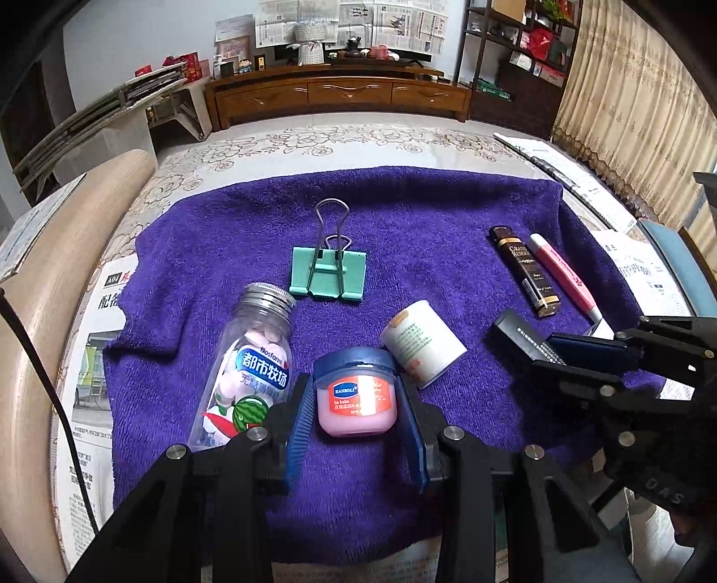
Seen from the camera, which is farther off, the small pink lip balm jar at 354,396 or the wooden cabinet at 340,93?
Between the small pink lip balm jar at 354,396 and the wooden cabinet at 340,93, the more distant from the lens is the wooden cabinet.

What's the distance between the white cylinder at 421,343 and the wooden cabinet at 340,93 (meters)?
In the real scene, the white cylinder at 421,343 and the wooden cabinet at 340,93 are separated by 1.928 meters, point to point.

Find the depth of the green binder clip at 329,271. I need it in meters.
The distance from the camera to the green binder clip at 329,271 is 0.150 meters.

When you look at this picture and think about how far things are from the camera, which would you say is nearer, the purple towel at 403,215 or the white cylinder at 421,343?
Comparing how far the purple towel at 403,215 and the white cylinder at 421,343 are from the camera, the nearer is the white cylinder.

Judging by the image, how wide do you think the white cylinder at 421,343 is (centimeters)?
The width of the white cylinder at 421,343 is 3.1 centimeters.

